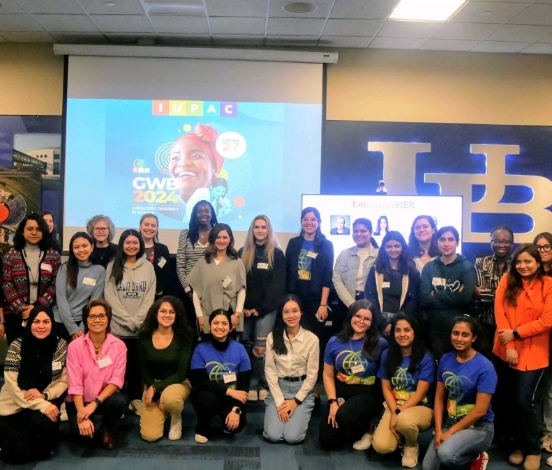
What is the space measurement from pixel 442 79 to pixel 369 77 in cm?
76

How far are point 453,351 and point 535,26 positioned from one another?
3.23m

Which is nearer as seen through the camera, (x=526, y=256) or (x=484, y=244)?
(x=526, y=256)

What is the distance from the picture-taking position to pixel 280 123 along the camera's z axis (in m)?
5.32

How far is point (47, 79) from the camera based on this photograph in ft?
18.0

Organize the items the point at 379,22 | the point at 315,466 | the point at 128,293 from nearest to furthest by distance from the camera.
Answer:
the point at 315,466 → the point at 128,293 → the point at 379,22

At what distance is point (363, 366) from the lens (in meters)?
3.25

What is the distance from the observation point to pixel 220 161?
5302 millimetres

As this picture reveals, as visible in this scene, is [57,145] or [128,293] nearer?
[128,293]

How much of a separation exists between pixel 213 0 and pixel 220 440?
3.31 metres

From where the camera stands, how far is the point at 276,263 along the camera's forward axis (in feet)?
13.0

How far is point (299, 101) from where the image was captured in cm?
533

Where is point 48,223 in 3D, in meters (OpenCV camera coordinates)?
(-1.58, -0.08, 3.76)

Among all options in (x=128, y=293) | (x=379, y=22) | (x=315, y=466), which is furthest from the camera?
(x=379, y=22)

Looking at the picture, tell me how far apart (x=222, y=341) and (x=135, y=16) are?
9.99ft

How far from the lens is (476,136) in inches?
215

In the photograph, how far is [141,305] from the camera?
3596 millimetres

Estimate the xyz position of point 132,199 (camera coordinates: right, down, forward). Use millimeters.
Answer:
(-1411, -344, 5300)

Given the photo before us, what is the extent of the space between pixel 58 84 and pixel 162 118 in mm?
1134

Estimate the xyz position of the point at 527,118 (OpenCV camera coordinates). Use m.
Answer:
(2.59, -1.20, 5.50)

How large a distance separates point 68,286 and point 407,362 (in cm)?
219

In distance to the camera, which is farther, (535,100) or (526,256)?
(535,100)

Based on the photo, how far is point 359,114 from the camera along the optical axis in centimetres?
544
